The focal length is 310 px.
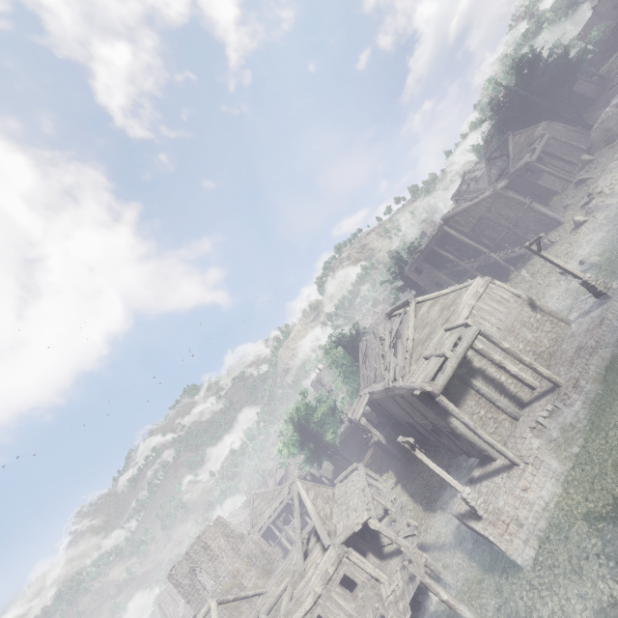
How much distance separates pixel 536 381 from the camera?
17.6 m

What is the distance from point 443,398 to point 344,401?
68.0ft

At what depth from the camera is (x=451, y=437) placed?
18844mm

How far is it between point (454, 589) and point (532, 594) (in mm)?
4638

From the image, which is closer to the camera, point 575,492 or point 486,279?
point 575,492

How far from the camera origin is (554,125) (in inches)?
1492

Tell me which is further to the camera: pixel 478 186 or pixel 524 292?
pixel 478 186

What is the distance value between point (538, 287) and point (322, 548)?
26.1 meters

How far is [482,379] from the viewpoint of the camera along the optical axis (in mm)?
17969

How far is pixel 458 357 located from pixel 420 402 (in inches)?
133

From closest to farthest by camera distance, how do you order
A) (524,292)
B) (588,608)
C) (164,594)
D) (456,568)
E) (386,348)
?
1. (588,608)
2. (456,568)
3. (386,348)
4. (524,292)
5. (164,594)

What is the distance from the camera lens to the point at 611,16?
6412 cm

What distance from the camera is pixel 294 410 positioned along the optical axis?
126 feet

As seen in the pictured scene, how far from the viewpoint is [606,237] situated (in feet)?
74.0

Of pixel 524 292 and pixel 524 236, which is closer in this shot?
pixel 524 292

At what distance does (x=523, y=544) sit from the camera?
1280 cm

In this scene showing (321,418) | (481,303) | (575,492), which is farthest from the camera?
(321,418)

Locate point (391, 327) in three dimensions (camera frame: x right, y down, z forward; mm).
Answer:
(5949, 1357, 22266)

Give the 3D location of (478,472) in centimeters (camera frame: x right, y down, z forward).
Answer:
(929, 897, 1694)

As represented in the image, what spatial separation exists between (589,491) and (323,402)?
93.7ft

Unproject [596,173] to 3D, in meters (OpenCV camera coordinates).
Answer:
(27.50, -12.99, 29.58)

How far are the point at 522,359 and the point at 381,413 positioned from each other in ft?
49.3

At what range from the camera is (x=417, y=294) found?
43.6m
